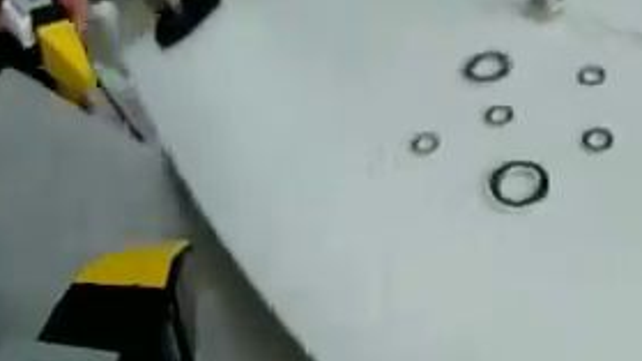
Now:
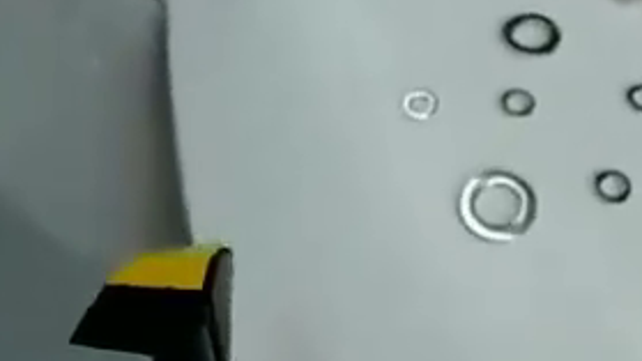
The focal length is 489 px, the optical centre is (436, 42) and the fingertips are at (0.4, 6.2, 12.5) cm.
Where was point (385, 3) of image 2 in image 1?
[360, 83]
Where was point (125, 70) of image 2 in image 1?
[149, 202]
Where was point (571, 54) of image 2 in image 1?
[523, 68]
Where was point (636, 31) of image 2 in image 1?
[566, 35]
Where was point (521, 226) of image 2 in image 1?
[540, 192]
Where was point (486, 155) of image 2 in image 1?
[491, 157]
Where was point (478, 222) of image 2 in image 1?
[505, 203]
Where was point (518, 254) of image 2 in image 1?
[545, 213]
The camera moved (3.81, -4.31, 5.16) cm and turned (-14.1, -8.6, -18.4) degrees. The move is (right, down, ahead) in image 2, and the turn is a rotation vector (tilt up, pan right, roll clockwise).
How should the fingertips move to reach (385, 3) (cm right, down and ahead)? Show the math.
Match in image 1: (360, 83)
Lens distortion: small
Without the rotation = (360, 83) rotated by (14.1, 8.6, 18.4) degrees = (443, -51)
Disparity in x = 443 - 385 = 58 px
Pixels from centre = 443 - 436 = 7 px
Depth = (focal length * move right - pixels from centre * move ahead) / disparity = (489 * 3.81 - 7 * 5.16) / 58 = (1863.09 - 36.12) / 58 = 1826.97 / 58 = 31.5 cm
Right of the camera = (x - centre x) * depth / focal length = (385 - 436) * 31.5 / 489 = -3.3 cm
Down from the camera = (y - centre y) * depth / focal length = (3 - 42) * 31.5 / 489 = -2.5 cm
From the fingertips = (right, down, depth) - fingertips = (-3.3, -2.5, 31.5) - (0.4, 6.2, 12.5) = (-3.7, -8.7, 19.0) cm
Between the fingers? no
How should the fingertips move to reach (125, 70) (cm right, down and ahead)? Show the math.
Match in image 1: (149, 202)
Lens distortion: noticeable, but triangulation still works here
Without the rotation = (149, 202) rotated by (14.1, 8.6, 18.4) degrees = (232, -5)
Disparity in x = 232 - 125 = 107 px
Pixels from centre = 232 - 436 = -204 px
Depth = (focal length * move right - pixels from centre * move ahead) / disparity = (489 * 3.81 - (-204) * 5.16) / 107 = (1863.09 - (-1052.64)) / 107 = 2915.73 / 107 = 27.2 cm
Right of the camera: about -20.3 cm
Down from the camera: about 1.8 cm
From the fingertips = (right, down, depth) - fingertips = (-20.3, 1.8, 27.2) - (0.4, 6.2, 12.5) = (-20.7, -4.4, 14.7) cm
Between the fingers? no
